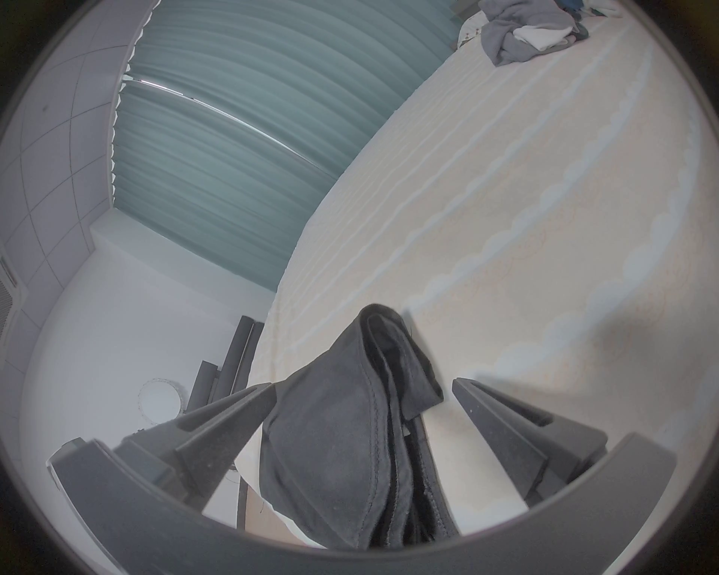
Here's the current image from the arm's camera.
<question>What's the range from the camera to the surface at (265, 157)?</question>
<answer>1273mm</answer>
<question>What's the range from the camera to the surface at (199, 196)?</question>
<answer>1438mm</answer>
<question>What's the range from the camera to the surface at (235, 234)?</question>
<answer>1776mm</answer>
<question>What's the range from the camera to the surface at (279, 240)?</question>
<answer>1870mm</answer>
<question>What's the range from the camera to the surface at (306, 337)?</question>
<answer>339mm</answer>
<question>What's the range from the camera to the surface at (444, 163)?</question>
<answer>216mm</answer>
